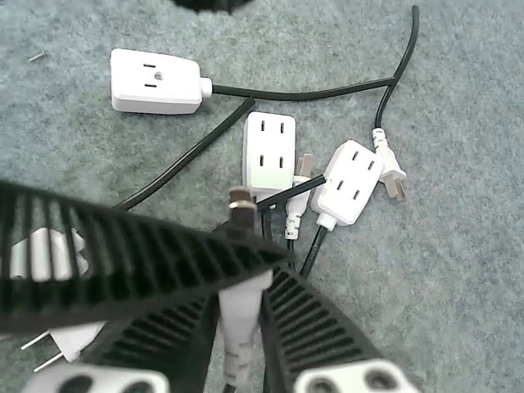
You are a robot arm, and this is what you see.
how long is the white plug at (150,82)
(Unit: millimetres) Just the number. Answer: 57
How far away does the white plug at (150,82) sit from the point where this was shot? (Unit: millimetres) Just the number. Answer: 208
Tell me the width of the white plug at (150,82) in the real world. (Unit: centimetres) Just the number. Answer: 3.4
